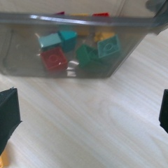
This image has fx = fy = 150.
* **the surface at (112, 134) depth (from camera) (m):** 0.212
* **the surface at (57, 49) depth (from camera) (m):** 0.161
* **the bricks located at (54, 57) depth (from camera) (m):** 0.178
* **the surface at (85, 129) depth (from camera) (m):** 0.210
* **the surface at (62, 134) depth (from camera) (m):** 0.205
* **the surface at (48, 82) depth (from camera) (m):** 0.237
